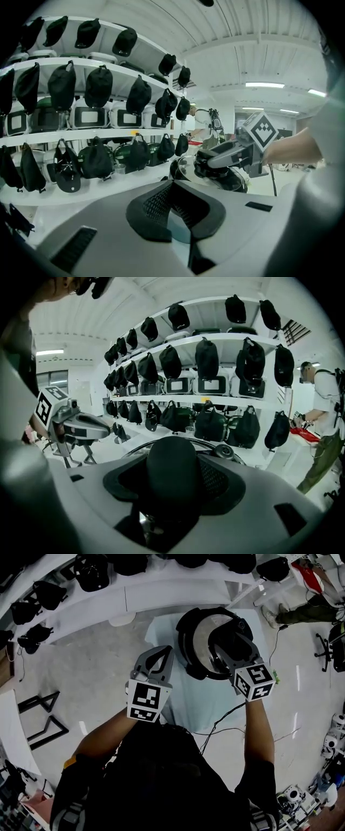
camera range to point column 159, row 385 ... 85 cm
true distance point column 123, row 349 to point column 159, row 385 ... 66 cm
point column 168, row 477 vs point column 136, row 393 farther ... point column 136, row 393
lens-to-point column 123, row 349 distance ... 74 cm
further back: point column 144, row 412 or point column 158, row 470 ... point column 144, row 412
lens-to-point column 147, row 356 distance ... 60 cm
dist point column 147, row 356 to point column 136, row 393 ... 56 cm
